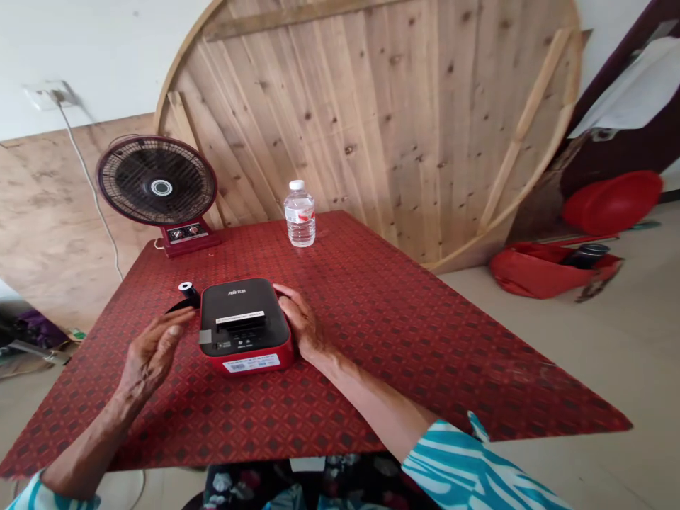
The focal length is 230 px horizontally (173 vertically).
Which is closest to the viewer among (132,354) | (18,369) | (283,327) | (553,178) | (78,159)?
(132,354)

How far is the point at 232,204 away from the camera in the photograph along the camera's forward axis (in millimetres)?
828

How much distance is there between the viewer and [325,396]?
0.329m

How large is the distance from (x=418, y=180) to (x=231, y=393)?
125.3cm

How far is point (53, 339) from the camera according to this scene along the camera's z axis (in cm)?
92.7

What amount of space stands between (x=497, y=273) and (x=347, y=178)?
1.582m

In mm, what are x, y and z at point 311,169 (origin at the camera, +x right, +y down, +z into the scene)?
(-108, -437, 900)

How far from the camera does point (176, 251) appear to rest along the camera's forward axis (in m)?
0.595

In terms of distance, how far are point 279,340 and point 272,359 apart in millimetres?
52

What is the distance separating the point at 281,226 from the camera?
30.47 inches

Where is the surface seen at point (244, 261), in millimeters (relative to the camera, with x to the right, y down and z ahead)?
(-250, 22, 578)

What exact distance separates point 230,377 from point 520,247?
201.1 cm

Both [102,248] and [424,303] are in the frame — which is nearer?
[424,303]

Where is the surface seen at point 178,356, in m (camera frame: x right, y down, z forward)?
(-0.268, 0.239, 0.329)

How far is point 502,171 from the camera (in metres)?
1.460

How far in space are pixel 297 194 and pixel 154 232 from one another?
0.736 meters

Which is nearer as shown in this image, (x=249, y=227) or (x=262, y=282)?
(x=262, y=282)

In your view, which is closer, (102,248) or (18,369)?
(102,248)

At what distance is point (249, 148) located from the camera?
72.7 centimetres

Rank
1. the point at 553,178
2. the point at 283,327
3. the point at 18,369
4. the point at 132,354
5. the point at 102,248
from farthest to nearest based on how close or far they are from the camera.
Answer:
the point at 553,178 → the point at 18,369 → the point at 102,248 → the point at 283,327 → the point at 132,354

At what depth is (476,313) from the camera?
51.6 centimetres

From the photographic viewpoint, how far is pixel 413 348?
0.423 metres

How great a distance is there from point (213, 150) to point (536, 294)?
230.7 centimetres
